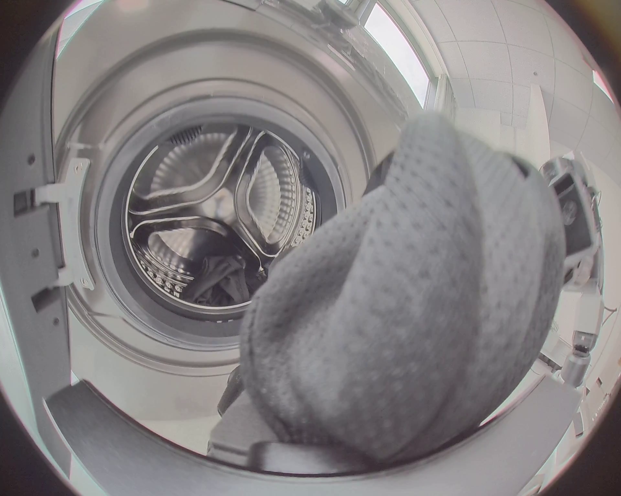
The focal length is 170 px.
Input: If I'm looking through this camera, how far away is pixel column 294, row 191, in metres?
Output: 0.510 metres
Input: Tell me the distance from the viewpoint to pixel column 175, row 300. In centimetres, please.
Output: 21.6 centimetres
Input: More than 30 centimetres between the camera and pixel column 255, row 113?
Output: no
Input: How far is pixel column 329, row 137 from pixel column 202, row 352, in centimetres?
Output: 34.7 centimetres
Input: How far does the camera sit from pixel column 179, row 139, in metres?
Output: 0.139 metres
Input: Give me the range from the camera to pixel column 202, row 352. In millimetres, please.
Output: 197 millimetres
